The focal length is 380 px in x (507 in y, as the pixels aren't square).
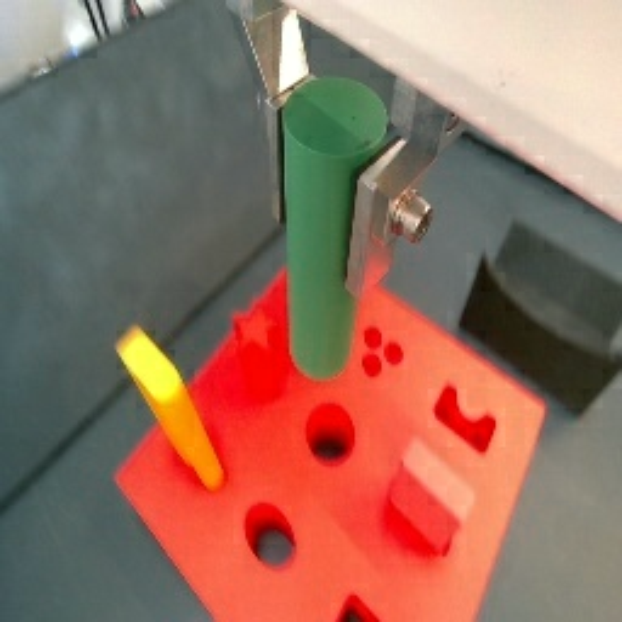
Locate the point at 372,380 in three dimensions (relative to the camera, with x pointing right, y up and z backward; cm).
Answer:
(5.5, -4.0, -30.4)

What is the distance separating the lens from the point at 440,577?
0.777 ft

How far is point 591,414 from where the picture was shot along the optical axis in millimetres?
336

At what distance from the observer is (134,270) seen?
369mm

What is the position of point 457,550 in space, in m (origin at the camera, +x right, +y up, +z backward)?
(0.100, -0.115, -0.243)

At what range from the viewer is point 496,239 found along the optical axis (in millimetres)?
440

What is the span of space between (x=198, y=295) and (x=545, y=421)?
1.129 ft

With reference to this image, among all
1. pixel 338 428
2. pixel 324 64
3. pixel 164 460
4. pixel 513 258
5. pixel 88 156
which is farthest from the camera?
pixel 324 64

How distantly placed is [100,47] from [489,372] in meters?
0.41

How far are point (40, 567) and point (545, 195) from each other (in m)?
0.60

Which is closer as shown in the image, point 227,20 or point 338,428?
point 338,428

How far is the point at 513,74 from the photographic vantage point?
0.197 ft

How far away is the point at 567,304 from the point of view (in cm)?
37.9

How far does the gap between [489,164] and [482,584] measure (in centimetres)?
41.1

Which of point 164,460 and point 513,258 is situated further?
point 513,258

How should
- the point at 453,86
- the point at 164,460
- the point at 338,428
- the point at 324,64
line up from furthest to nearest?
the point at 324,64, the point at 338,428, the point at 164,460, the point at 453,86

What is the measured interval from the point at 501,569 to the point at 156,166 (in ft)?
1.32

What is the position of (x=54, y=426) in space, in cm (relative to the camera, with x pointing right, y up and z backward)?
(-22.2, -7.5, -33.6)

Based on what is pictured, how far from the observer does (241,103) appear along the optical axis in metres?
0.43

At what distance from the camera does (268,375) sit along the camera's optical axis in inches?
11.05

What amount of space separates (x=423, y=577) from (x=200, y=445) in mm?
153

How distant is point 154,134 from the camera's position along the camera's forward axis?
14.89 inches

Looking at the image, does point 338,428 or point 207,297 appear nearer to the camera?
point 338,428
